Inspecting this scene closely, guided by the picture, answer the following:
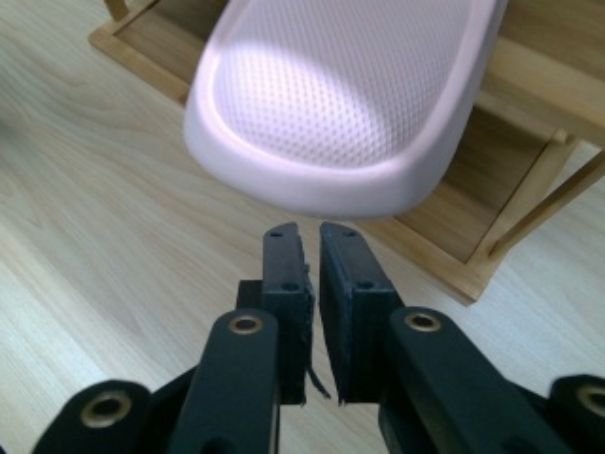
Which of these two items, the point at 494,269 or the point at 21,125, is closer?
the point at 494,269

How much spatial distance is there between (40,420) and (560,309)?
396 millimetres

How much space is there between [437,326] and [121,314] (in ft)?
1.00

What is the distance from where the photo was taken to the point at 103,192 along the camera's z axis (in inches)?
14.36

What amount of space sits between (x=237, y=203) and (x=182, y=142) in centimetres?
8.6

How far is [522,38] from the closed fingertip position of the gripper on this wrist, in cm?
13.9

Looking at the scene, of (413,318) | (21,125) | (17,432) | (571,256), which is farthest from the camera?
(21,125)

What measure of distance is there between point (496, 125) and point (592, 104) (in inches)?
9.40

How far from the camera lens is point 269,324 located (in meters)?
0.07

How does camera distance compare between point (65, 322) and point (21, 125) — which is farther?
point (21, 125)

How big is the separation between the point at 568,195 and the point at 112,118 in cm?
38.4

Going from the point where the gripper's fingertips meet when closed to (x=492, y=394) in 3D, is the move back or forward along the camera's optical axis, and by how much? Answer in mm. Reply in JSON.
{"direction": "back", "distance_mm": 57}

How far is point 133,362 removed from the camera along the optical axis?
305mm

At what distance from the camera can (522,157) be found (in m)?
0.37

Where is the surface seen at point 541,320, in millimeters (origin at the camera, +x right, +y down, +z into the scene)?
(177, 70, 317)

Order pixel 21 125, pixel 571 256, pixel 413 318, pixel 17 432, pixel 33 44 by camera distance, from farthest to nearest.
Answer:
pixel 33 44
pixel 21 125
pixel 571 256
pixel 17 432
pixel 413 318

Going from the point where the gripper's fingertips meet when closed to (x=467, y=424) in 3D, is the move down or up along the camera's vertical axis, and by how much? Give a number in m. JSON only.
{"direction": "down", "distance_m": 0.017}

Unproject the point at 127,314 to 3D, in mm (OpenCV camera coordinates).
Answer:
(-140, 70, 320)

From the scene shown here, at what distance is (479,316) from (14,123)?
18.41 inches

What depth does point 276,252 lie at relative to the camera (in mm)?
95

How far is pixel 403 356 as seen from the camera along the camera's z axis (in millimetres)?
66

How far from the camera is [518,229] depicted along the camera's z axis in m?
0.29

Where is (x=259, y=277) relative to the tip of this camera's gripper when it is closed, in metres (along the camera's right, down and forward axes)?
(-0.036, 0.034, 0.219)

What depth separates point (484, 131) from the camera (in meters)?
0.38

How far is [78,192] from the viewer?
36.5cm

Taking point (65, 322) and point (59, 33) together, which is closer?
point (65, 322)

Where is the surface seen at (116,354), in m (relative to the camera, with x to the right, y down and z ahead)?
(-0.144, 0.099, 0.307)
